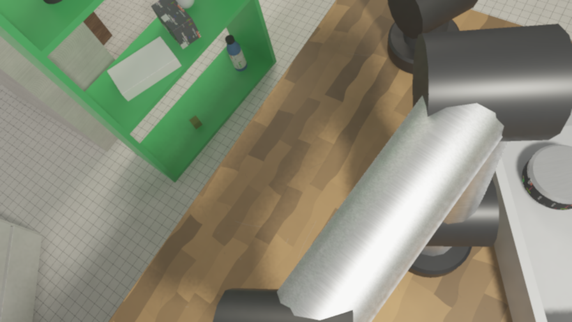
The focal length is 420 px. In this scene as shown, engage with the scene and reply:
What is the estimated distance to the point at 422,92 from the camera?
0.303m

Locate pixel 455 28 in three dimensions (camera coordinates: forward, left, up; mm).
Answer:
(676, -272, 213)

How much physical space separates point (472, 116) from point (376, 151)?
373 millimetres

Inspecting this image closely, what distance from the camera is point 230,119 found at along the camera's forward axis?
4.717 ft

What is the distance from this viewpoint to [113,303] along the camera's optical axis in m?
1.244

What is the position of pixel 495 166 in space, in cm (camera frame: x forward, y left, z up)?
(35.3, -17.6, -0.5)

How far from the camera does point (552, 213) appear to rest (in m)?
0.568

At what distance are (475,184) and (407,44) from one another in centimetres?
37.6

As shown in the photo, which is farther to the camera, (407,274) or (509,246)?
(407,274)

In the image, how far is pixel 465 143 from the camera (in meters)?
0.276

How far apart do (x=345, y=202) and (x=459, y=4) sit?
42.5 cm

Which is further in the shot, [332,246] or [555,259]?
[555,259]

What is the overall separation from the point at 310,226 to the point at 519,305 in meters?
0.279

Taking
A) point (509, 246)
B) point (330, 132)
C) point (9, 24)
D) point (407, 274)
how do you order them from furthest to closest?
point (9, 24) → point (330, 132) → point (407, 274) → point (509, 246)

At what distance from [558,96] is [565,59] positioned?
24 mm

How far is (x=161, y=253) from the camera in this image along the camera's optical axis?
63.9 centimetres

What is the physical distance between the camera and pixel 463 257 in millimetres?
534

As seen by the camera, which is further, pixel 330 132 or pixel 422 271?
pixel 330 132

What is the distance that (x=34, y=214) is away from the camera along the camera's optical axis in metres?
1.412

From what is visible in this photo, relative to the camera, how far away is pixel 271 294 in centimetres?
28.7

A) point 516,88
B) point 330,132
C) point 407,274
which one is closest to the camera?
point 516,88

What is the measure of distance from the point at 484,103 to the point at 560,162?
1.211 ft

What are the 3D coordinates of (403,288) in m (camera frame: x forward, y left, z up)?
(0.563, -0.157, -0.170)
